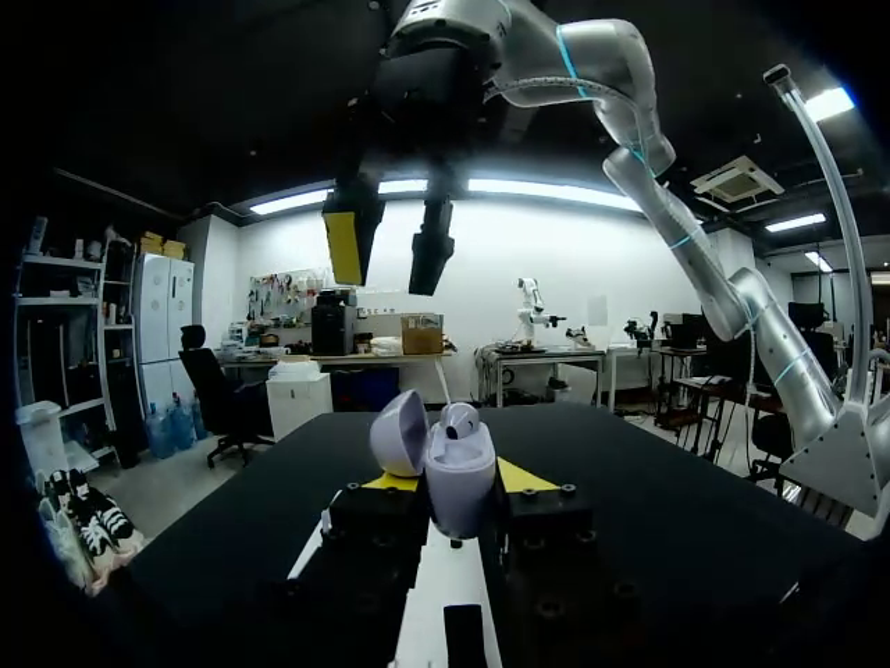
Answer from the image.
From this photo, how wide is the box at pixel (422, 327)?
13.1 inches
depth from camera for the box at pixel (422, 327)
97.5 inches
